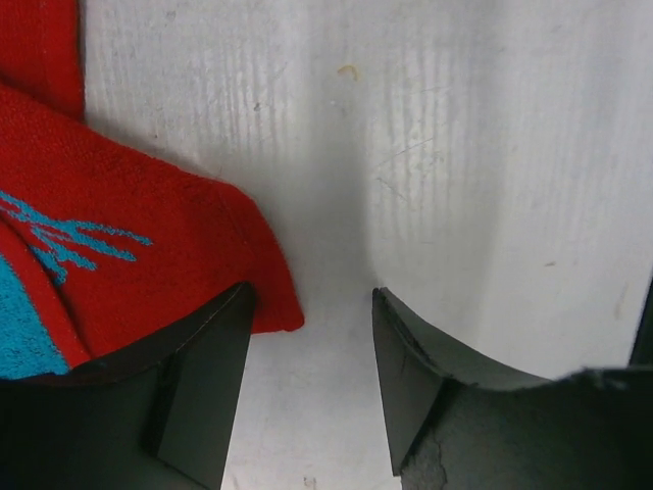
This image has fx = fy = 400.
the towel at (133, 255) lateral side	Left.
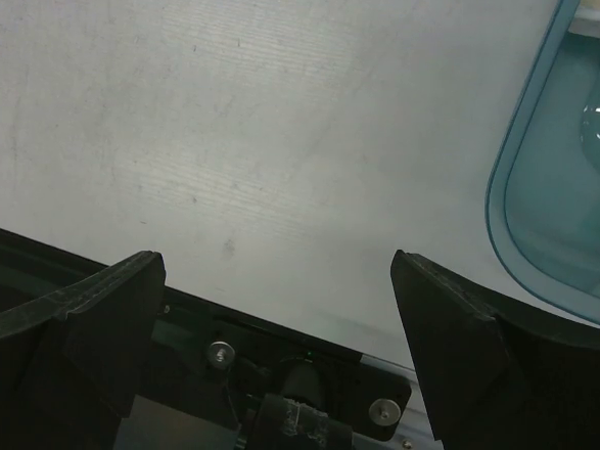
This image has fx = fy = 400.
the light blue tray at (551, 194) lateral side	Right.
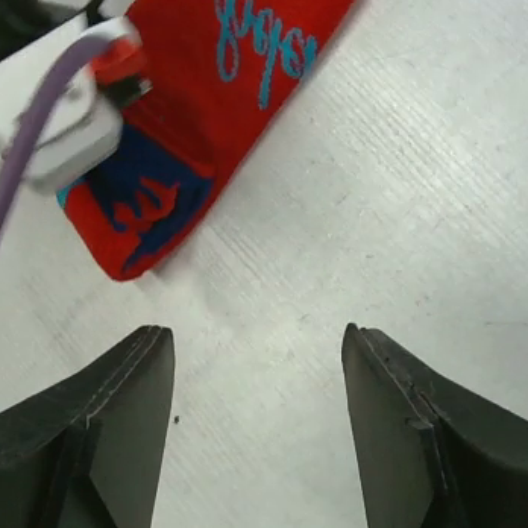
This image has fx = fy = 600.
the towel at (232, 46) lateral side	Left.
